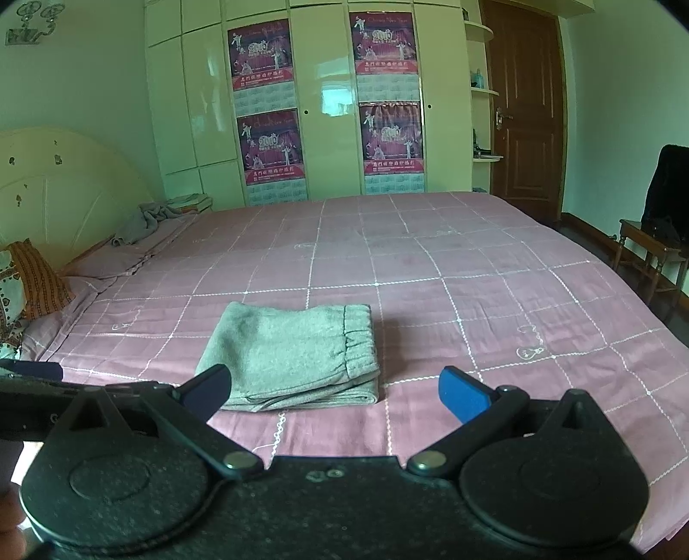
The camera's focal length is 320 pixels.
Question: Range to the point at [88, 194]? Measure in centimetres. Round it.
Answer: 114 centimetres.

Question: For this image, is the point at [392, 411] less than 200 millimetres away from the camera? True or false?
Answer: False.

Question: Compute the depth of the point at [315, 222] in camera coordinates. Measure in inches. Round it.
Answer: 46 inches.

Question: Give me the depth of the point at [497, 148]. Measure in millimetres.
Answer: 2213 millimetres.

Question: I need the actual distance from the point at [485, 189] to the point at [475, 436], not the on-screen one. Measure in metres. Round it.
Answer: 2.77 metres.

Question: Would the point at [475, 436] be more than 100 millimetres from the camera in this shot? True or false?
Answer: False.

